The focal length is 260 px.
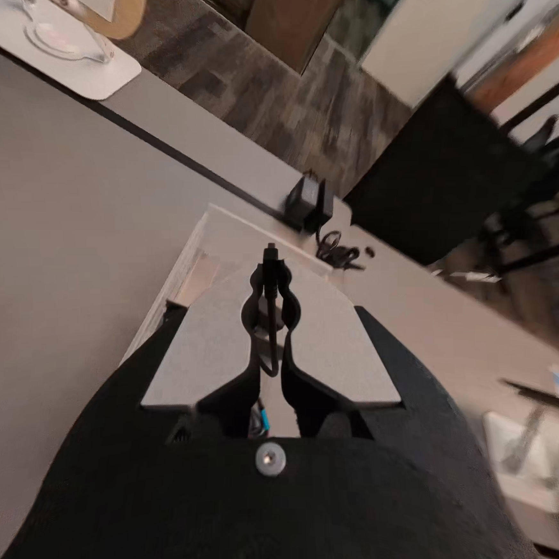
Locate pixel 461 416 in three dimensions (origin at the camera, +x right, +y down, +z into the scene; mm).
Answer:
(43, 33, 62)

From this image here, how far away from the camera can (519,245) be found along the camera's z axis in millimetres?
2837

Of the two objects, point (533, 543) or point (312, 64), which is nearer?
point (533, 543)

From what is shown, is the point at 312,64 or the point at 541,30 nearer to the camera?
the point at 541,30

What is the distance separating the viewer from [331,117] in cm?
235.3

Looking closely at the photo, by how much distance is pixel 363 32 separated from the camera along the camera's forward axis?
3831mm

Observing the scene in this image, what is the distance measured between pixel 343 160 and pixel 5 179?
2.199 meters

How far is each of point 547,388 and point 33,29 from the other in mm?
1543

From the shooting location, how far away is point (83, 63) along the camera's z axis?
45.6 centimetres

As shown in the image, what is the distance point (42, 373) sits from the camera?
0.280 meters

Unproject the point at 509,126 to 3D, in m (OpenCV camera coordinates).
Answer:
(1.154, -0.766, 1.324)

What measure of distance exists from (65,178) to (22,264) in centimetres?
14.4

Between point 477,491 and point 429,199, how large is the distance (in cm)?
89.2

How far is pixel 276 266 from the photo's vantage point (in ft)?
0.445

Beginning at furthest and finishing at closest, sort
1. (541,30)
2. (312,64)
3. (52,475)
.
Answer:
(312,64) > (541,30) > (52,475)

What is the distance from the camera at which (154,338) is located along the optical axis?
0.082 m

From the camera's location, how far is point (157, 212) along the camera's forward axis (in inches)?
16.52

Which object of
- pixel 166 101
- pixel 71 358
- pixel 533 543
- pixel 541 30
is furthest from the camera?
pixel 541 30

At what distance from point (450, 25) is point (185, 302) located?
412.5cm

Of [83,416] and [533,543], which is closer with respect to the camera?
[83,416]

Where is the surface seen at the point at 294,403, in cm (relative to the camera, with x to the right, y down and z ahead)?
(0.4, 3.6, 7.5)

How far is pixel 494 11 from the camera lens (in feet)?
8.668

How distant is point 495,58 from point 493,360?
380.7cm
